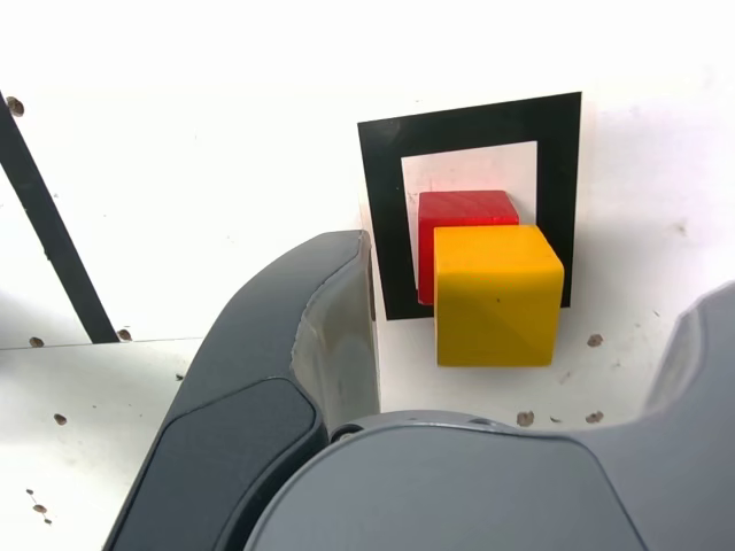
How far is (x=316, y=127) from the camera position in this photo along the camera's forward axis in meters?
0.209

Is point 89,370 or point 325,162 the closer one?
point 325,162

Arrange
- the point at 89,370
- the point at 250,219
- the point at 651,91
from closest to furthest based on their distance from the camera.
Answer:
1. the point at 651,91
2. the point at 250,219
3. the point at 89,370

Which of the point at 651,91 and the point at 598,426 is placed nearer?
the point at 651,91

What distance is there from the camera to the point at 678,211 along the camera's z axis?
0.679 ft

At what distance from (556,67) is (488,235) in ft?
0.268

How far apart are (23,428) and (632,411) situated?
415mm

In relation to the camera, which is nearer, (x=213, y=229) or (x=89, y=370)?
(x=213, y=229)

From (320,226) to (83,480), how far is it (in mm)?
295

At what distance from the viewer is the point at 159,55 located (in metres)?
0.202

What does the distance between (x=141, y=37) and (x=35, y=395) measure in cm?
25.6

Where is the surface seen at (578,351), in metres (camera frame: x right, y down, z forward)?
(0.118, 0.042, 0.246)

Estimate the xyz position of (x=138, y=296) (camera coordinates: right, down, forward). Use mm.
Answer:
(-133, 12, 263)

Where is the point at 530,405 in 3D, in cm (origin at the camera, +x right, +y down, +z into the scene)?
(9.9, 7.7, 26.6)

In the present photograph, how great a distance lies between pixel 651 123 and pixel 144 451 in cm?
36.9

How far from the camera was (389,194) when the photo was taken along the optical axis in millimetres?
219

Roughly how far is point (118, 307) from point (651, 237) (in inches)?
11.54

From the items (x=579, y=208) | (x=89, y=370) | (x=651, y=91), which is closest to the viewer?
(x=651, y=91)

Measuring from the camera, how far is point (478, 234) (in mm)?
172

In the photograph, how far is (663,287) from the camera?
0.224 meters

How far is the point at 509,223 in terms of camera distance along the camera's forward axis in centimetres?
17.9

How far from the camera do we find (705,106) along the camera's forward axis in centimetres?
18.7

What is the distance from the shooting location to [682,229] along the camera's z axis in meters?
0.210
